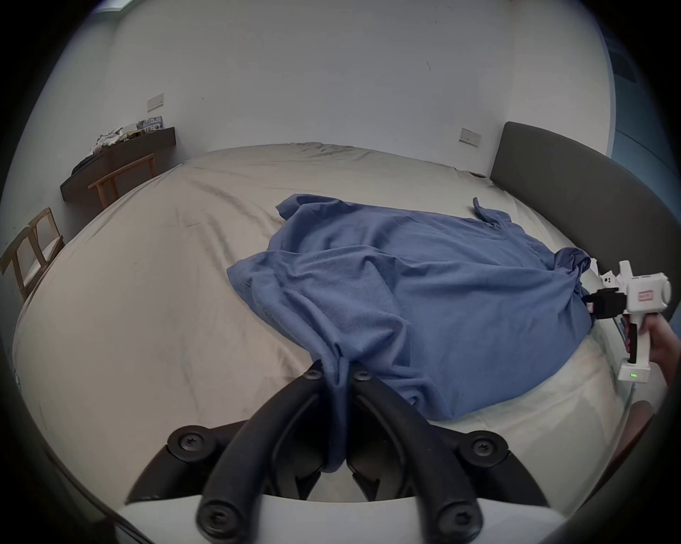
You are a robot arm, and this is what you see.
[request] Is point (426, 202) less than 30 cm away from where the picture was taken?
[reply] no
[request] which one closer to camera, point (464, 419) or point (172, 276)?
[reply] point (464, 419)
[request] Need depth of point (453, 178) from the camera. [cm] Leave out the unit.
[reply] 78.4
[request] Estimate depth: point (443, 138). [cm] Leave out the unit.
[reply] 100.6
